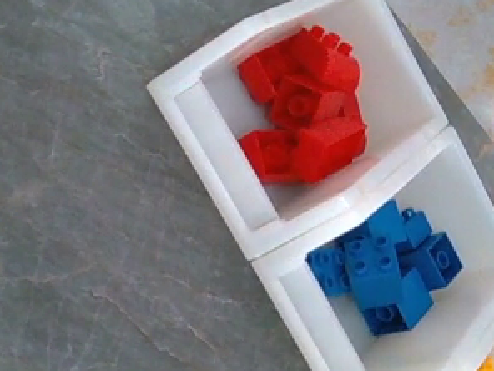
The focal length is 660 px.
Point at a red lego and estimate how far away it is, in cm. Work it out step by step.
Pixel: (302, 102)
Endpoints: (277, 95), (335, 116)
Apparent span = √((335 − 277)² + (116 − 95)²) = 62 px
Physical span ≈ 4.2 cm
Distance from the camera = focal length × physical span ÷ apparent span = 660 × 4.2 ÷ 62 = 44.7 cm
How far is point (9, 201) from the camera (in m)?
0.34
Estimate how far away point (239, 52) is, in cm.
39.6
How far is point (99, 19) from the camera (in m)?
0.40
